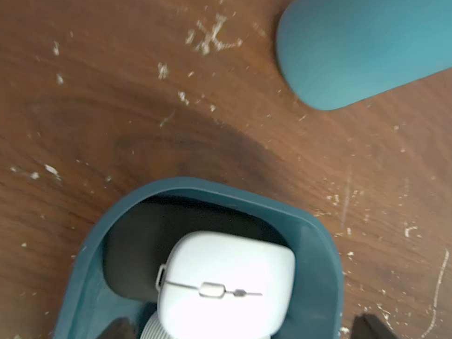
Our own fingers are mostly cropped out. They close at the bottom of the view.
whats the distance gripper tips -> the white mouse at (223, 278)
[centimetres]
~7.6 cm
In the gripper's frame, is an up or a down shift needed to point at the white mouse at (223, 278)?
down
